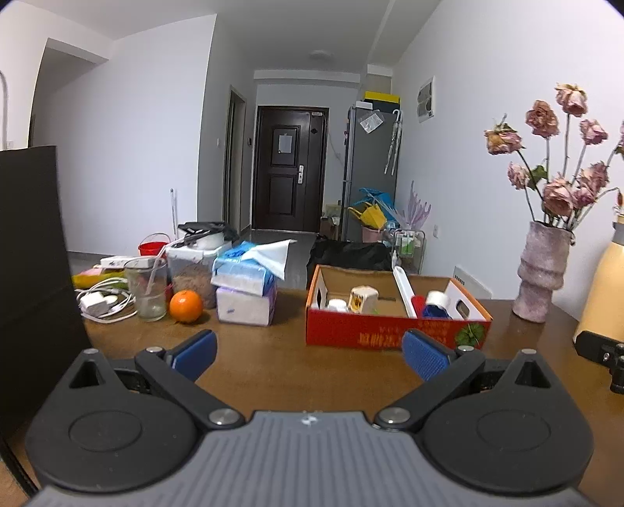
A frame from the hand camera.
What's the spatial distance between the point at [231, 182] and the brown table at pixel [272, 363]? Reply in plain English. That's roughly 380.1 cm.
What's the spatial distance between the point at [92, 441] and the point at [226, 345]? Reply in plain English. That's roughly 43.8 cm.
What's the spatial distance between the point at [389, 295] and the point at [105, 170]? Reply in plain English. That's roughly 319.1 cm.
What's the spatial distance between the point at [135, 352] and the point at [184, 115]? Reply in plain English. That's roughly 266.3 cm.
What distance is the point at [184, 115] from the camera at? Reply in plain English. About 236.3 cm.
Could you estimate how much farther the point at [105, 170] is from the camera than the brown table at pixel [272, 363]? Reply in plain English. 205.4 cm behind.
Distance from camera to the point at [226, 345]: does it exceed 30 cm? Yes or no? Yes
